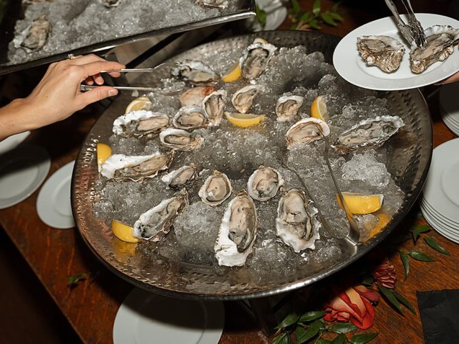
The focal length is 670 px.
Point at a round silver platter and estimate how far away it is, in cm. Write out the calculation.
Location: (240, 279)
Opposite edges: (89, 247), (429, 128)
Size in the image = sqrt((429 - 89)^2 + (247 - 128)^2) = 360 px
Actual size ≈ 40.6 cm
Distance = focal length * actual size / size in the image = 670 * 40.6 / 360 = 75.6 cm
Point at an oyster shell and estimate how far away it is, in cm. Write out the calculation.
Location: (237, 231)
Opposite edges: (228, 266), (246, 192)
Size in the image = sqrt((246 - 228)^2 + (266 - 192)^2) = 76 px
Actual size ≈ 8.5 cm
Distance = focal length * actual size / size in the image = 670 * 8.5 / 76 = 74.9 cm
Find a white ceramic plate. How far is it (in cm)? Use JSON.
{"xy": [403, 73], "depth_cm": 82.1}
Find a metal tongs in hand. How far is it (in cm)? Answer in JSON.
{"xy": [412, 21], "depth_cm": 85.2}
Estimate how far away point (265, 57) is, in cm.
93.9
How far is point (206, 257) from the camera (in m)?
0.754
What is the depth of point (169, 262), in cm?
75.3
